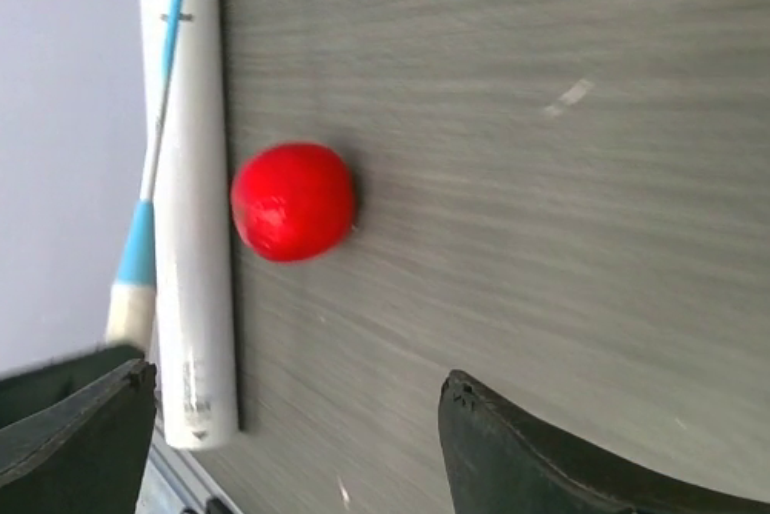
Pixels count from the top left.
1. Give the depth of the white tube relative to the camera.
Roughly 491 millimeters from the viewpoint.
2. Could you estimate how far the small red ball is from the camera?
Looks like 352 millimeters.
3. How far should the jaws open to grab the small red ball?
Maybe 78 millimeters.
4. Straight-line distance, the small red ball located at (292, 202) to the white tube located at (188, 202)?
The distance is about 166 millimeters.
